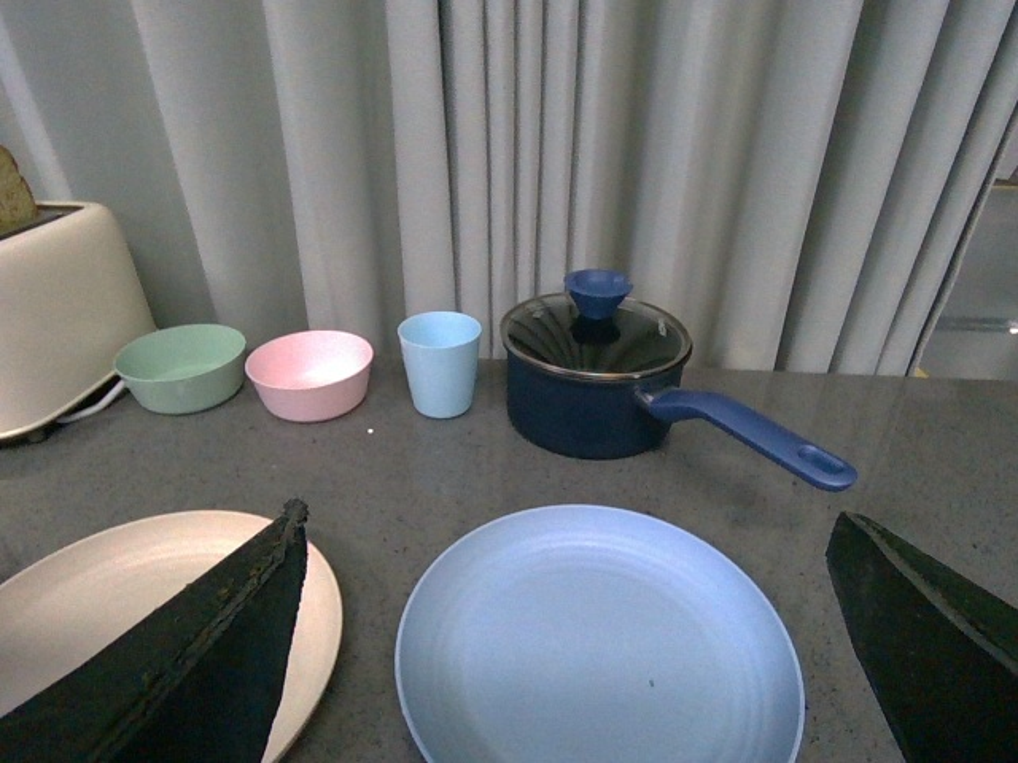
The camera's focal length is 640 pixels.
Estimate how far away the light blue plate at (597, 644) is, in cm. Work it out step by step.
Real size ≈ 22.3 cm
Edges: (398, 634), (788, 634)
Size in pixels = 788 − 398 = 390 px
Depth = focal length × real size ÷ size in pixels = 640 × 22.3 ÷ 390 = 36.6 cm
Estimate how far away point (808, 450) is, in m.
0.39
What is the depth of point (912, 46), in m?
0.51
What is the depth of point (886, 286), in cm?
64.0
